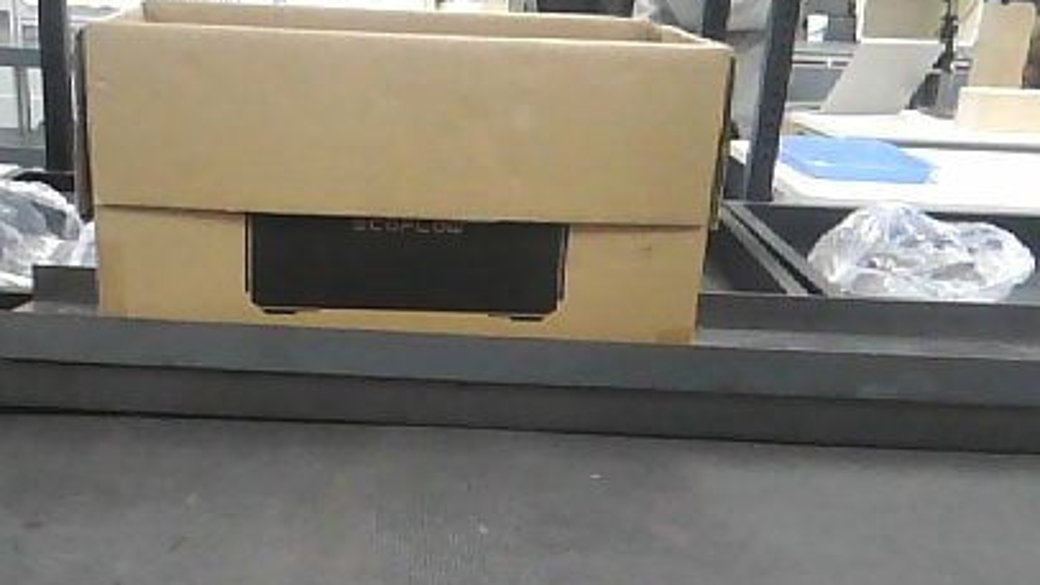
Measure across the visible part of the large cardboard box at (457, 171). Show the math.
Real span ≈ 45.2 cm
Edges: (88, 154), (715, 184)
Apparent span = √((715 − 88)² + (184 − 154)²) = 628 px
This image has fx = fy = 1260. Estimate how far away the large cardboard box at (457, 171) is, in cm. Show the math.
Depth = focal length × real span / apparent span = 1260 × 45.2 / 628 = 90.7 cm
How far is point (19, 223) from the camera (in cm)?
140.9
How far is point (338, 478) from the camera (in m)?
0.87
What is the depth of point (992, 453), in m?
0.97
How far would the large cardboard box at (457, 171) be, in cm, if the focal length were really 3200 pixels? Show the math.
Depth = focal length × real span / apparent span = 3200 × 45.2 / 628 = 230.3 cm
